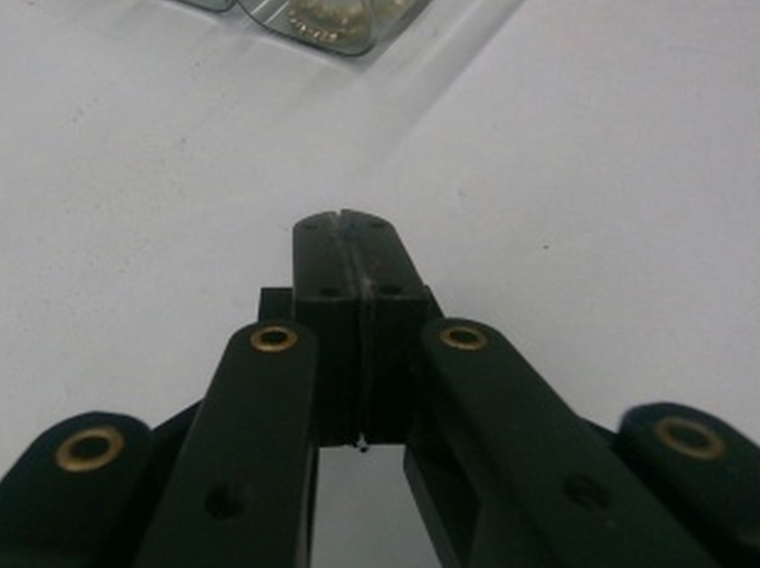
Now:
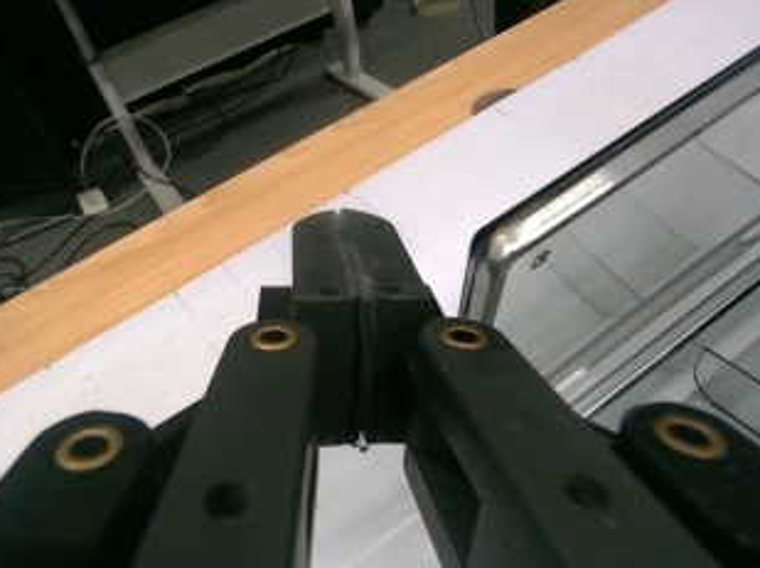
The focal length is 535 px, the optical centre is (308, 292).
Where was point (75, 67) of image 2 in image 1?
out of view
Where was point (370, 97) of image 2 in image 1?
out of view
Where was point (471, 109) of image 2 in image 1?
out of view
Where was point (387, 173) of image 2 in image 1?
out of view
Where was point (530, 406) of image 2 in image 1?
on the gripper
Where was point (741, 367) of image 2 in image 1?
out of view
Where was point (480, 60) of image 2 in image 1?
out of view
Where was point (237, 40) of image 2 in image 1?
out of view
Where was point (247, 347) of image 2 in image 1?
on the gripper
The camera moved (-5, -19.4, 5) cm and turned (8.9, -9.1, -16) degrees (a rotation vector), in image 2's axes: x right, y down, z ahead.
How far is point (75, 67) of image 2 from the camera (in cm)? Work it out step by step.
Match in image 1: out of view, so can't triangulate
Depth ~ 135.4 cm
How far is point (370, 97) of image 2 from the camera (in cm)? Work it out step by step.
Match in image 1: out of view, so can't triangulate
Depth ~ 164.2 cm
